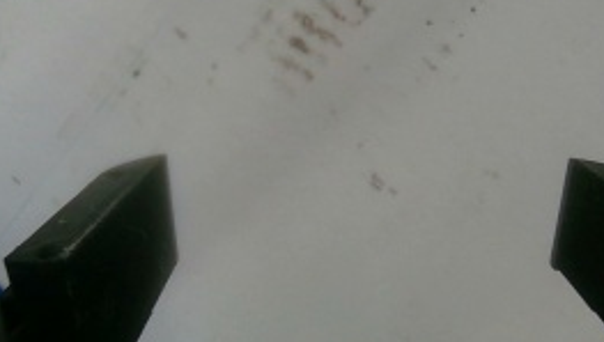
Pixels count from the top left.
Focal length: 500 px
[request] Checking: how far is point (111, 148) from point (306, 53)?
1: 61 millimetres
2: 116 millimetres
[reply] 2: 116 millimetres
[request] Find the depth of point (228, 173).
1: 425 millimetres
2: 266 millimetres
[reply] 2: 266 millimetres
[request] Please tell me the depth of point (111, 148) as seen from the camera.
1: 270 millimetres
2: 183 millimetres
[reply] 1: 270 millimetres
